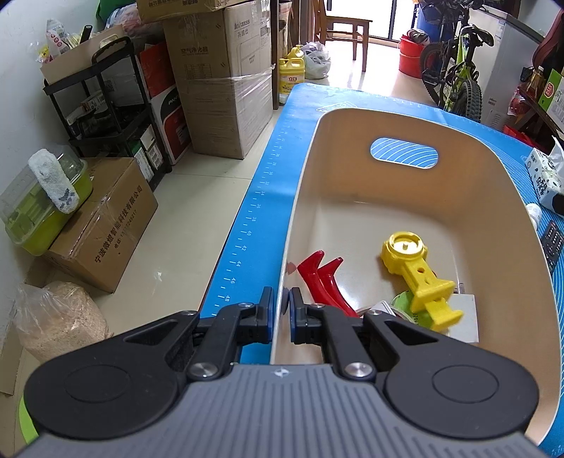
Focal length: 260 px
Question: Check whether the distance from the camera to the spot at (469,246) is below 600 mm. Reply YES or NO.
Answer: YES

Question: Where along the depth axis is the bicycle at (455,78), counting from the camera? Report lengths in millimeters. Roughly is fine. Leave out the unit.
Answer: 727

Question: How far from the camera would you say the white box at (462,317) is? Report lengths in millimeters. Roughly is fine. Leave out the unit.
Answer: 196

